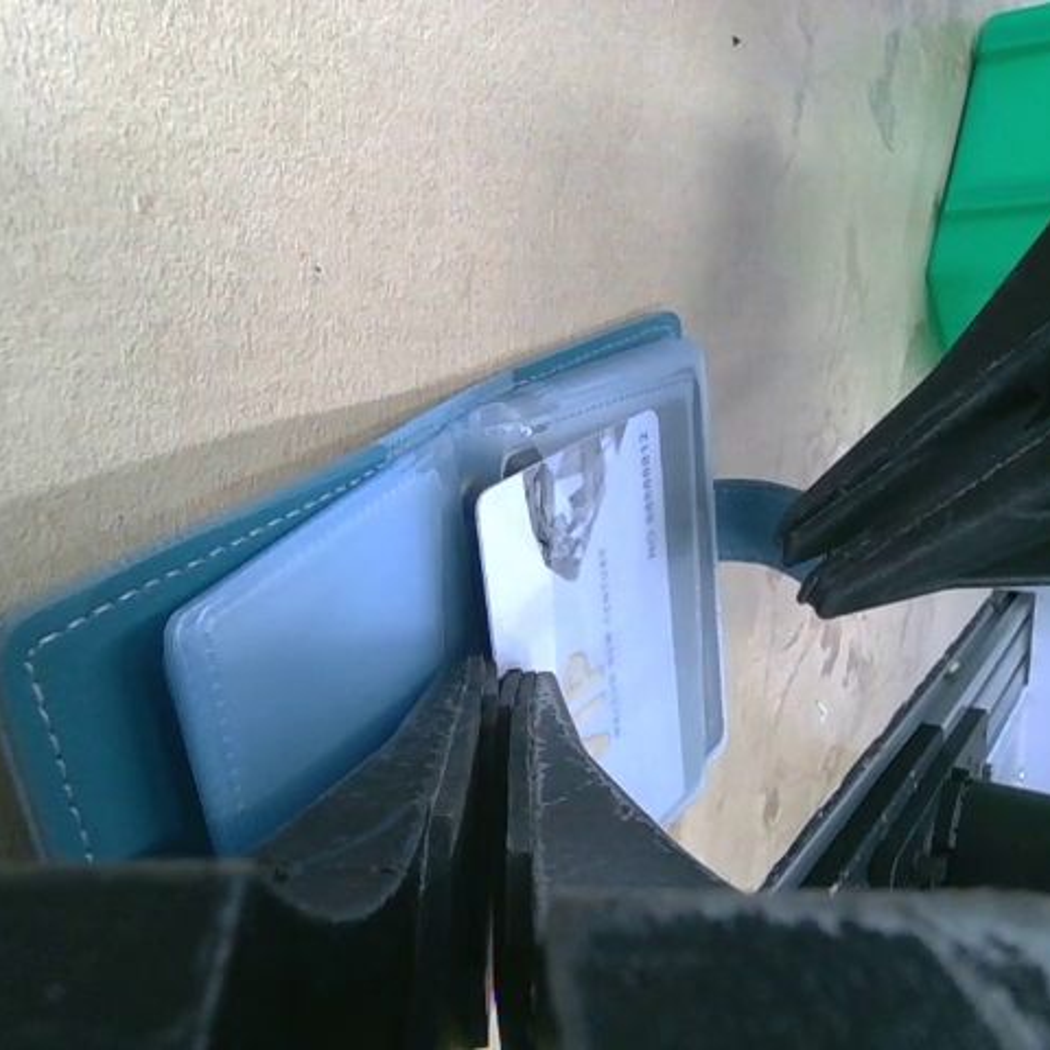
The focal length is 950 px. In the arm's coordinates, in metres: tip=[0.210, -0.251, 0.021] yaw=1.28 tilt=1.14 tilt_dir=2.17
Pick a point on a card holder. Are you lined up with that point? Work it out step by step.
Card holder: pixel (362, 617)
Spot straight below the gripper: (427, 672)
Offset right in the picture ≈ -0.029 m
Offset up in the picture ≈ 0.014 m
Picture right, in the arm's axes = (cos(yaw), sin(yaw)) = (cos(1.28), sin(1.28)) = (0.287, 0.958)
Picture up, in the arm's axes = (-sin(yaw), cos(yaw)) = (-0.958, 0.287)
Move = offset right × picture right + offset up × picture up = -0.029 × (0.287, 0.958) + 0.014 × (-0.958, 0.287) = (-0.022, -0.024) m
Goal = tip + move = (0.210, -0.251) + (-0.022, -0.024) = (0.188, -0.275) m
Distance to move = √((-0.022)² + (-0.024)²) = 0.033 m
Lined up (within 0.02 m)? 0.033 ≥ 0.02, so no
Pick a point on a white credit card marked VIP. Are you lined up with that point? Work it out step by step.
White credit card marked VIP: pixel (574, 530)
Spot straight below the gripper: (427, 672)
Offset right in the picture ≈ 0.015 m
Offset up in the picture ≈ 0.024 m
Picture right, in the arm's axes = (cos(yaw), sin(yaw)) = (cos(1.28), sin(1.28)) = (0.287, 0.958)
Picture up, in the arm's axes = (-sin(yaw), cos(yaw)) = (-0.958, 0.287)
Move = offset right × picture right + offset up × picture up = 0.015 × (0.287, 0.958) + 0.024 × (-0.958, 0.287) = (-0.019, 0.021) m
Goal = tip + move = (0.210, -0.251) + (-0.019, 0.021) = (0.191, -0.230) m
Distance to move = √((-0.019)² + 0.021²) = 0.028 m
Lined up (within 0.02 m)? 0.028 ≥ 0.02, so no
